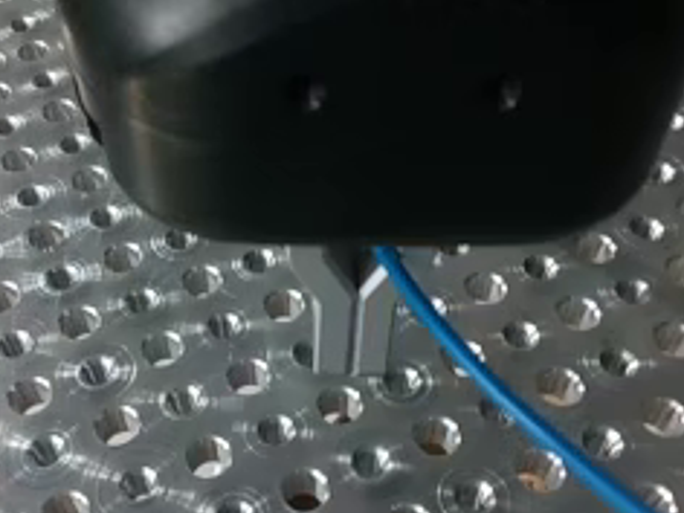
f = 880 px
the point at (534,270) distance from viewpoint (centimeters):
20
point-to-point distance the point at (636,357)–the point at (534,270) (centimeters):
3
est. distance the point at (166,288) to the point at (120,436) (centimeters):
4
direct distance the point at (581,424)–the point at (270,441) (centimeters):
6
